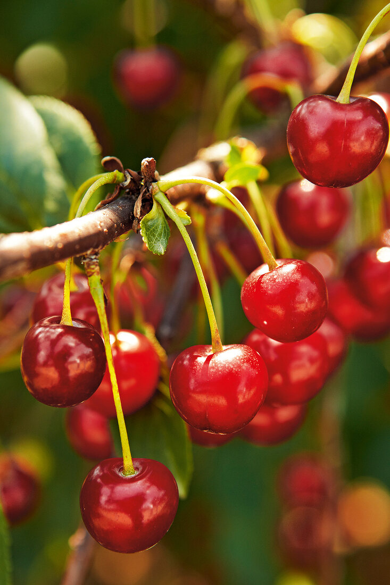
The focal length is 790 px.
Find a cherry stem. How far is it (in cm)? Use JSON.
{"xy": [105, 333], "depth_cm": 16.6}
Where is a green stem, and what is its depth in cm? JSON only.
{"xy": [197, 267], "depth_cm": 16.7}
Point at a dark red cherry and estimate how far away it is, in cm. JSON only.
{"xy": [337, 140], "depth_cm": 16.0}
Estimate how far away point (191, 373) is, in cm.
16.9
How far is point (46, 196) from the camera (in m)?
0.230
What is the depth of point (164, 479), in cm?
17.1
